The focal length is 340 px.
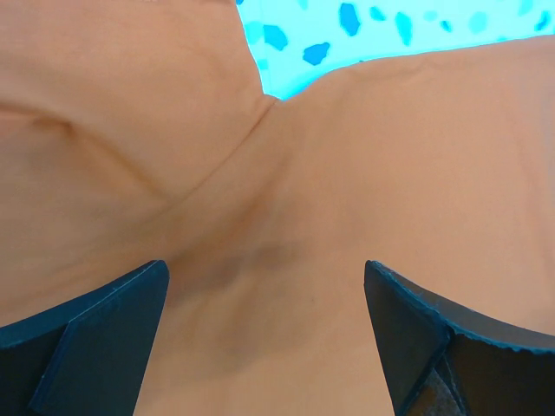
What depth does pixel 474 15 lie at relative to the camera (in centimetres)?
22.8

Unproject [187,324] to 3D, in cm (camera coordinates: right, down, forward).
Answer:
(-5.0, 6.0, 17.8)

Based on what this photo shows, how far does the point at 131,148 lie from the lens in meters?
0.158

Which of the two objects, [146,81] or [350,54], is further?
[350,54]

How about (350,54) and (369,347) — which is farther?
(369,347)

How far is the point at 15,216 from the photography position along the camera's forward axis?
14.4cm

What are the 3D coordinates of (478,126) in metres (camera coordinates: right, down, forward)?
(0.140, -0.060, 0.241)

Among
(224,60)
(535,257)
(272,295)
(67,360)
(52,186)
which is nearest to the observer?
(67,360)

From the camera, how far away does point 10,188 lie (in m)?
0.143

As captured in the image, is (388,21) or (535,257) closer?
(388,21)

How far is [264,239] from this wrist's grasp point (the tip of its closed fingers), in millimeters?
42

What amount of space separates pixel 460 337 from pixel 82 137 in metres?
0.162

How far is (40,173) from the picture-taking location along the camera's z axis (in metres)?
0.146

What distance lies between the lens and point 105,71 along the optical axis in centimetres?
15.1

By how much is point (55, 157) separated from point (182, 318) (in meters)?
0.098

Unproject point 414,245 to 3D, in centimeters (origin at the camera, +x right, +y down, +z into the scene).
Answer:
(8.9, 2.4, 23.0)

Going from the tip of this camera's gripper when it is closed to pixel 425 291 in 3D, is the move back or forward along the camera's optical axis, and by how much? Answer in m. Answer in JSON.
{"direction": "back", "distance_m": 0.043}

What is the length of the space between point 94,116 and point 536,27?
1.013ft

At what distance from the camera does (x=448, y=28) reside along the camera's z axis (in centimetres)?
22.1

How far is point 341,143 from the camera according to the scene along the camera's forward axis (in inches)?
7.87

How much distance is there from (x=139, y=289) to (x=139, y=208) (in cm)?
5.6

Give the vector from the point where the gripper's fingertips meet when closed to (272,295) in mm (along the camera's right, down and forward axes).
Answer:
(2, 25, 46)

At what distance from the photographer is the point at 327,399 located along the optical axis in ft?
0.712

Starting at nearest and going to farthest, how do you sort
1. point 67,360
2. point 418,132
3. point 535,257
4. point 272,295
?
point 67,360 → point 272,295 → point 418,132 → point 535,257

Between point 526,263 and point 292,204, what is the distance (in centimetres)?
22.1

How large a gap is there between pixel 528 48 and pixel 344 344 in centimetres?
25.6

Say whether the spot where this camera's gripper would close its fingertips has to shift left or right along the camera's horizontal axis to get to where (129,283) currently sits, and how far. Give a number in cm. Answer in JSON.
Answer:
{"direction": "left", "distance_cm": 4.3}
